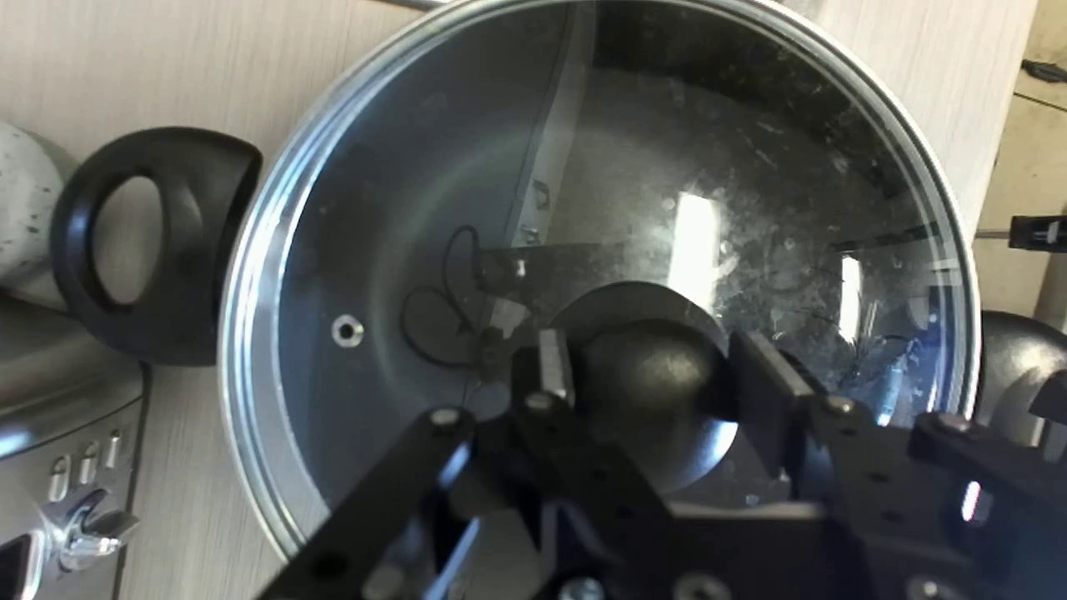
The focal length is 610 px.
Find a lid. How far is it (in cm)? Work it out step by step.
Position in the image: (564, 148)
Edge pixels: (225, 309), (934, 161)
Size in the image = sqrt((934 - 225)**2 + (309 - 161)**2) = 724 px
Actual size ~ 23.4 cm
Depth = focal length * actual size / size in the image = 610 * 23.4 / 724 = 19.7 cm
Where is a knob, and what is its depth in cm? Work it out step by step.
Position in the image: (97, 534)
Edge pixels: (69, 520), (114, 553)
Size in the image = sqrt((114 - 69)**2 + (553 - 520)**2) = 56 px
Actual size ~ 2.1 cm
Depth = focal length * actual size / size in the image = 610 * 2.1 / 56 = 22.9 cm
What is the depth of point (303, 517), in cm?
20.4
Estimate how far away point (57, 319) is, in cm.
26.4
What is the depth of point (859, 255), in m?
0.210
